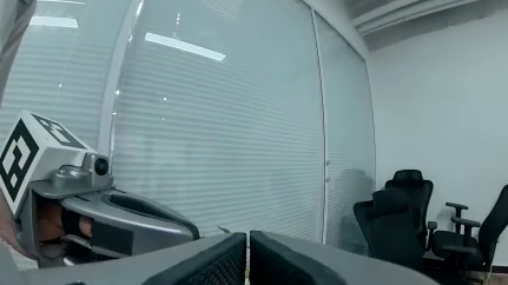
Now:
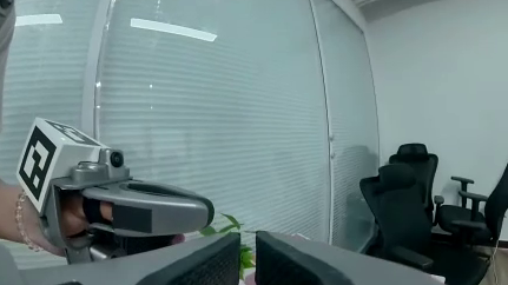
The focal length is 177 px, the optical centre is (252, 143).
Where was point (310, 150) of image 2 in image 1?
[306, 171]
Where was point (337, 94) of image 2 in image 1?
[336, 119]
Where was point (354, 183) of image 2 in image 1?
[348, 206]
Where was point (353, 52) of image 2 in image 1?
[354, 79]
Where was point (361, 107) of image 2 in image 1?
[358, 133]
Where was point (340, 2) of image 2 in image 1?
[343, 32]
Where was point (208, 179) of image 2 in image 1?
[207, 192]
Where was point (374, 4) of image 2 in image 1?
[377, 33]
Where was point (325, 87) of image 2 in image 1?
[325, 112]
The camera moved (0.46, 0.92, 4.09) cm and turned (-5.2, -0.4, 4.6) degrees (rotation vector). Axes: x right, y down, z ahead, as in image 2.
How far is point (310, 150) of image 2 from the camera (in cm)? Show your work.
Match in image 1: (306, 171)
Lens distortion: small
Without the rotation = (306, 171) rotated by (5.2, 0.4, -4.6) degrees = (308, 150)
Parallax in x = 308 - 310 = -2 px, too small to triangulate
Depth: about 91.2 cm
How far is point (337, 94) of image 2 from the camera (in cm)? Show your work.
Match in image 1: (336, 119)
Lens distortion: too large to triangulate
Depth: about 112.3 cm
